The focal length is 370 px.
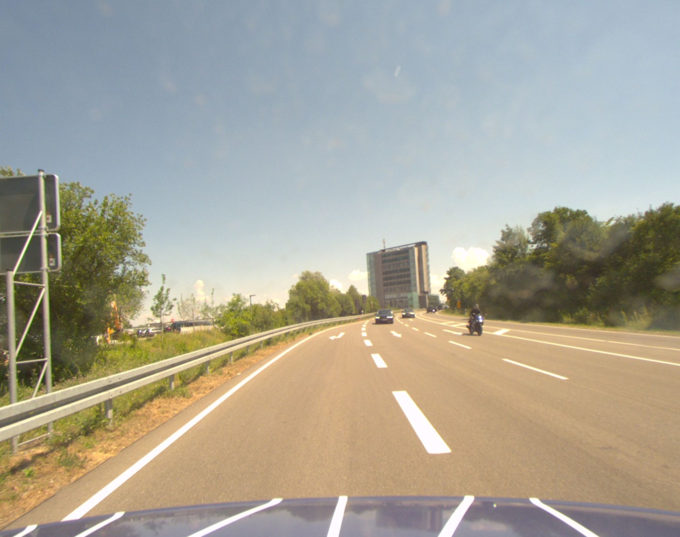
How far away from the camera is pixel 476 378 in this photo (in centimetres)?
820

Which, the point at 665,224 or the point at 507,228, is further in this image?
the point at 507,228

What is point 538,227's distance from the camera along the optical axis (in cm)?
3816

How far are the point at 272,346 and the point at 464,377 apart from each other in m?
10.2

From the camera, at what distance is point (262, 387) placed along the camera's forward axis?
26.7ft

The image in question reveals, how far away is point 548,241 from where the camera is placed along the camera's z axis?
113 feet

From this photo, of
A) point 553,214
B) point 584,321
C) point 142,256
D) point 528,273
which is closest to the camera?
point 142,256

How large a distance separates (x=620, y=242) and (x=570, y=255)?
387 cm

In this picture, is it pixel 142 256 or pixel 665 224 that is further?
pixel 665 224

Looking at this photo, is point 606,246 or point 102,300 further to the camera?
point 606,246

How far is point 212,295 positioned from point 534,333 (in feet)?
84.0

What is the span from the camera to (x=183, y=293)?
56885 millimetres

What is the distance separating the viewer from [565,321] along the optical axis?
27476mm

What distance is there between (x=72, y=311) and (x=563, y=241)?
32223mm

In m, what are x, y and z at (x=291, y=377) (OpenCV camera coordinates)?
(-1.20, 2.77, 9.13)

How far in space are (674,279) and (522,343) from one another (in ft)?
43.5

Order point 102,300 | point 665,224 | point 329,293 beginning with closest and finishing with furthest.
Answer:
point 102,300
point 665,224
point 329,293

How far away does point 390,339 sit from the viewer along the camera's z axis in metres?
19.2

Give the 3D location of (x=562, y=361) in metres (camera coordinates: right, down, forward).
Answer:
(6.41, 2.69, 10.38)

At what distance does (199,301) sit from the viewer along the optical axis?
2920cm

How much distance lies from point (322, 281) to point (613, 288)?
48.9 metres

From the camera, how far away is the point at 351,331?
26.3m

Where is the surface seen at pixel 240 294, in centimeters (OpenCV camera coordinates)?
(-985, 270, 3708)
